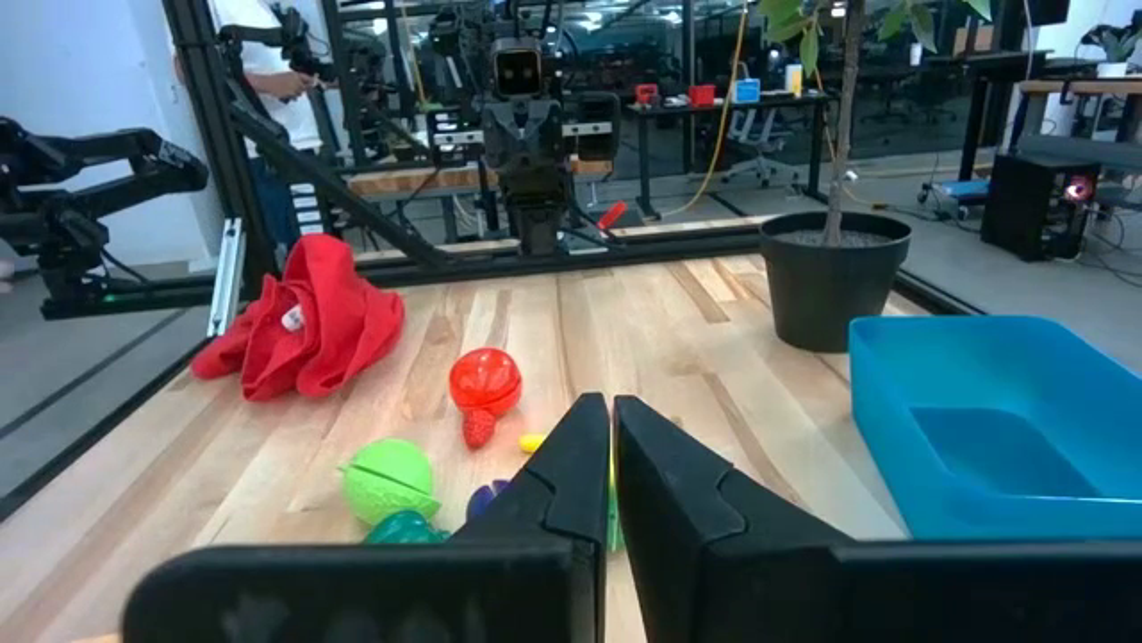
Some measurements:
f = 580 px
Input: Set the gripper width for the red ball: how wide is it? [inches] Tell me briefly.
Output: About 2.0 inches, judging by the image.
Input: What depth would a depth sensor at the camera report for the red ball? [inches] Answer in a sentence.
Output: The depth is 16.8 inches.
